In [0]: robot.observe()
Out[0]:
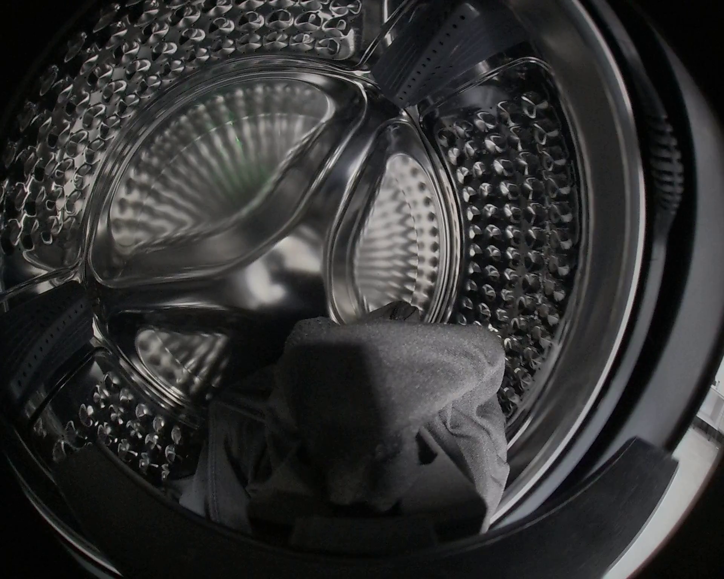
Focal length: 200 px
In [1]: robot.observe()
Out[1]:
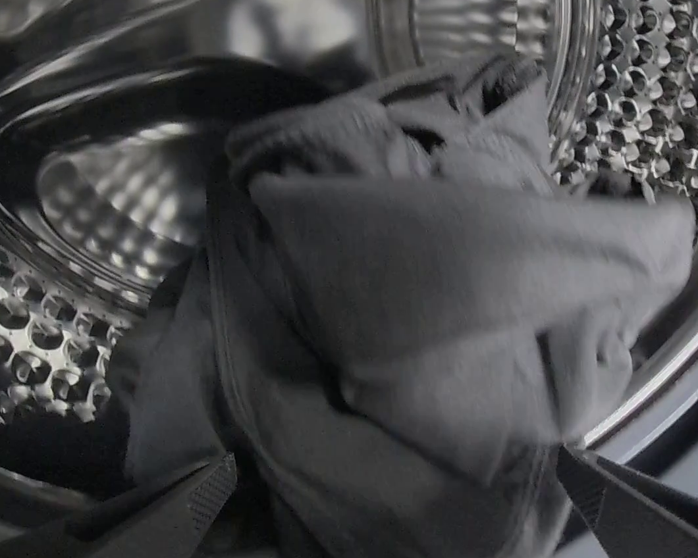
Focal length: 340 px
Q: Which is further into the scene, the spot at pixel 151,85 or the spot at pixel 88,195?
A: The spot at pixel 88,195.
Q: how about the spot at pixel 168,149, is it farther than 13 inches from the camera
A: No.
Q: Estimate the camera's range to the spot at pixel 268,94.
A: 7.4 inches.
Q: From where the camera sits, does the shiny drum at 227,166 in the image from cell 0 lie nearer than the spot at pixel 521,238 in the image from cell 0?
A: Yes.
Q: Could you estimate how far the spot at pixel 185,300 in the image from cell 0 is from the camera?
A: 6.0 inches.
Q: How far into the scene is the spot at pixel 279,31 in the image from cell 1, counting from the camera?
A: 6.7 inches.
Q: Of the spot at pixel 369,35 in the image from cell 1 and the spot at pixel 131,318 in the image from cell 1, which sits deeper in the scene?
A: The spot at pixel 131,318 in the image from cell 1.
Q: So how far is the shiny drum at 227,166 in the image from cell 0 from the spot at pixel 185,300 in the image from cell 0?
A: 5.3 inches.
